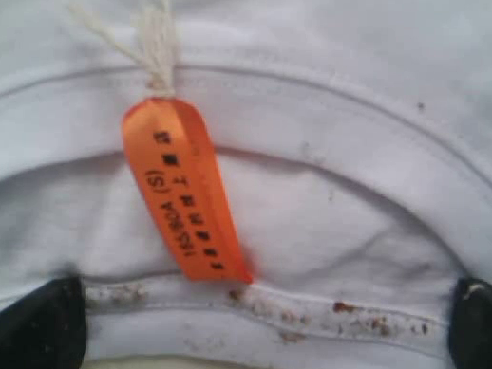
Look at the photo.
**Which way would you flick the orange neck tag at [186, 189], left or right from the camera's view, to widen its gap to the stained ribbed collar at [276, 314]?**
left

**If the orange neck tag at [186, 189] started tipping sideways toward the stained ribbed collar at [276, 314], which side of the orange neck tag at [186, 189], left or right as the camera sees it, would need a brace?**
right

